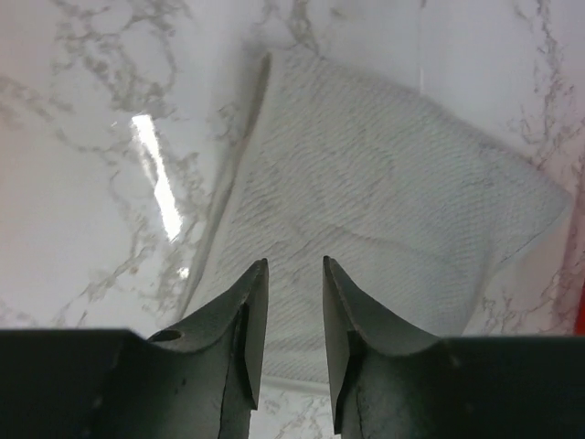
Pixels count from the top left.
The camera is separated from the spot at pixel 198,226 by 233 mm.
The spot at pixel 419,228 lies at roughly 267 mm from the camera.
The straight-line distance between the spot at pixel 528,54 and the spot at pixel 198,226 is 242 mm.
The 3D distance between the spot at pixel 505,93 and the spot at pixel 290,110 comes to 146 mm.
